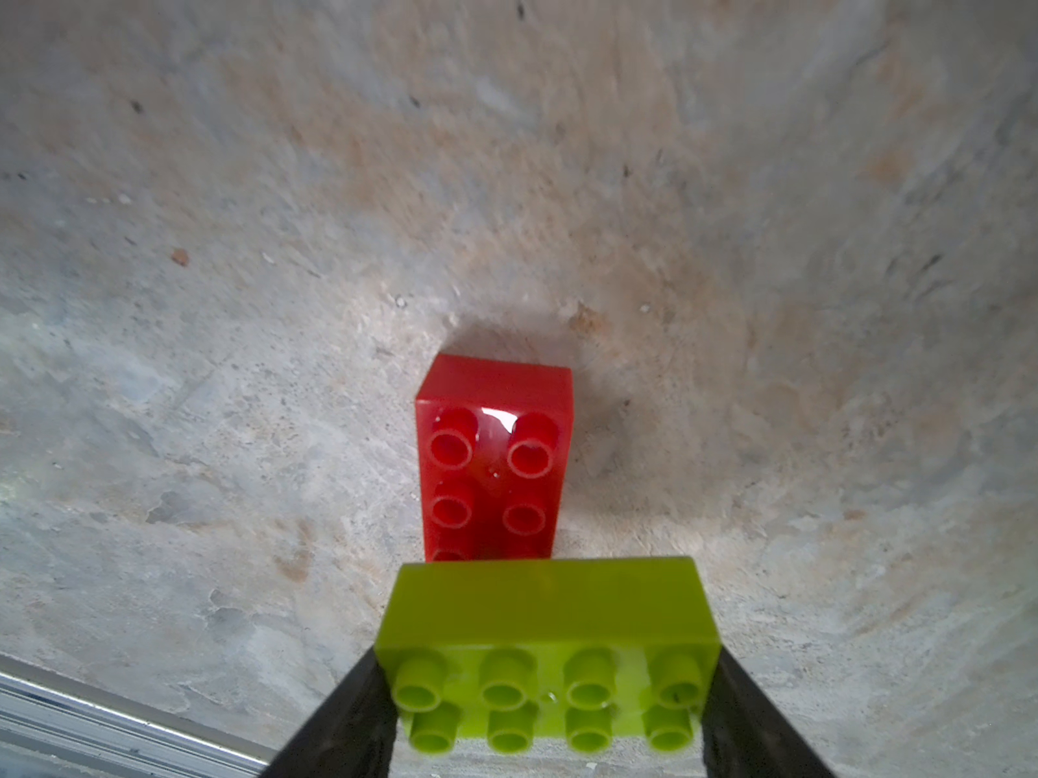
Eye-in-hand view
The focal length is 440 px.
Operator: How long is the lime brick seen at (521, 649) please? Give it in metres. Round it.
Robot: approx. 0.06 meters
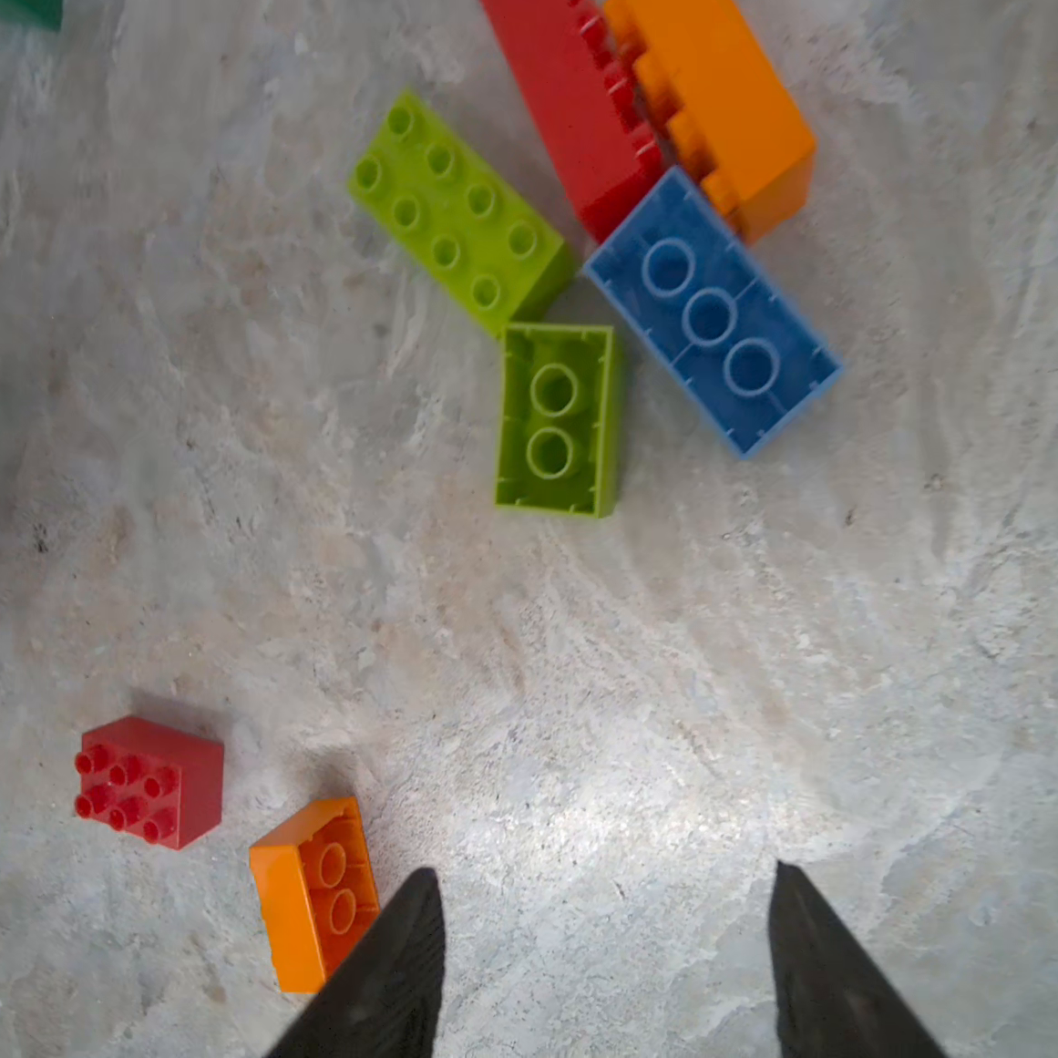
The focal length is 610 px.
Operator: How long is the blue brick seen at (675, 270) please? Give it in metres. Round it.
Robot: approx. 0.06 meters
